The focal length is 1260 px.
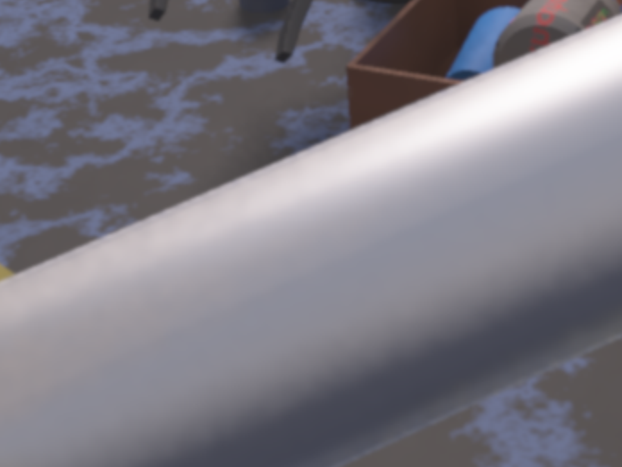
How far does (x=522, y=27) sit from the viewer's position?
796 mm

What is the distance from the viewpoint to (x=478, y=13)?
988mm

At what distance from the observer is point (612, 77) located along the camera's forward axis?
1.026 ft

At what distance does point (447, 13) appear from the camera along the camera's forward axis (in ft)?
3.213

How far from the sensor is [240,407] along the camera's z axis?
12.14 inches
